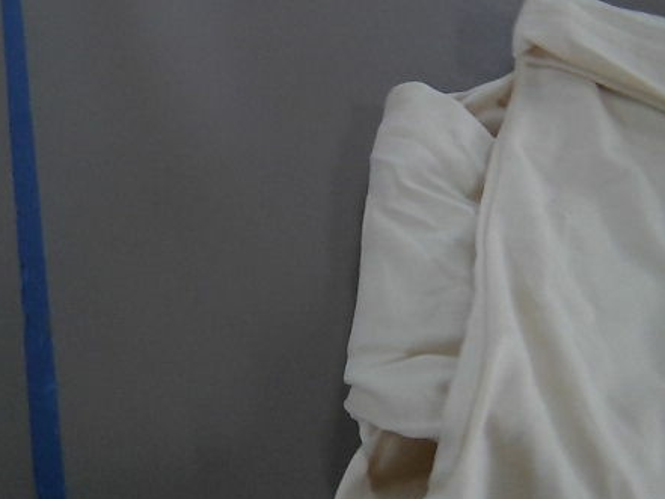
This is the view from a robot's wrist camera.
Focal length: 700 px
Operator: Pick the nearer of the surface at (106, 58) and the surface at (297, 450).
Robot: The surface at (297, 450).
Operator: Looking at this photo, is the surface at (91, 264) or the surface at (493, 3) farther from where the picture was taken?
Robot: The surface at (493, 3).
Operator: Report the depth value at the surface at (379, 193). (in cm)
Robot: 25.8 cm.
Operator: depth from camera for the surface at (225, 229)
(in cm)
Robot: 26.5 cm.
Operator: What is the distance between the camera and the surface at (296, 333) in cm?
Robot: 24.3 cm.
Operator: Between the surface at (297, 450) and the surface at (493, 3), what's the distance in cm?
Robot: 20.5 cm.
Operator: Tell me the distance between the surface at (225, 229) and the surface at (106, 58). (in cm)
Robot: 10.6 cm.
